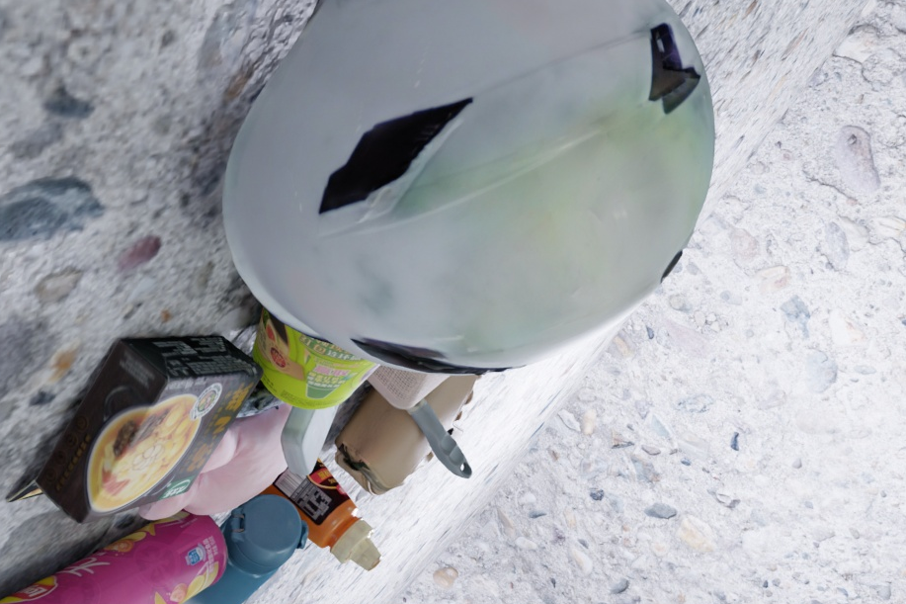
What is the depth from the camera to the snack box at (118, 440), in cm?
56.1
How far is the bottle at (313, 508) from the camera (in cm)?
80.2
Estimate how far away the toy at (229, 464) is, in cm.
69.3
